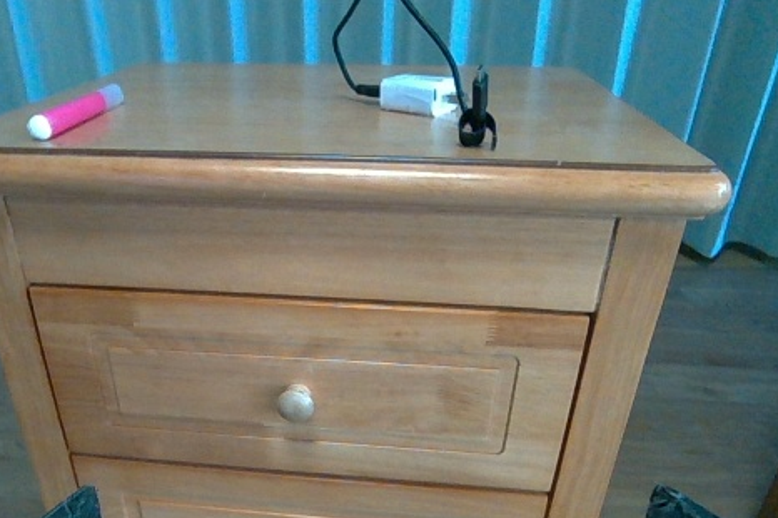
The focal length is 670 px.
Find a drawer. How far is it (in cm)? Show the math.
Location: (419, 395)
Edges: (51, 375), (569, 403)
Apparent span = √((569 - 51)² + (403 - 375)²) = 519 px
Actual span ≈ 36.5 cm
Distance = focal length · actual span / apparent span = 670 · 36.5 / 519 = 47.1 cm
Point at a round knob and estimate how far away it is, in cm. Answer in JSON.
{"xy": [294, 403], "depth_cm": 44.9}
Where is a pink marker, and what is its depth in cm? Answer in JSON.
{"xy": [49, 124], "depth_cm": 42.1}
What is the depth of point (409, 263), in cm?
40.3
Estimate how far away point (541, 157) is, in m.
0.372
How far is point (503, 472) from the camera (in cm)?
47.8
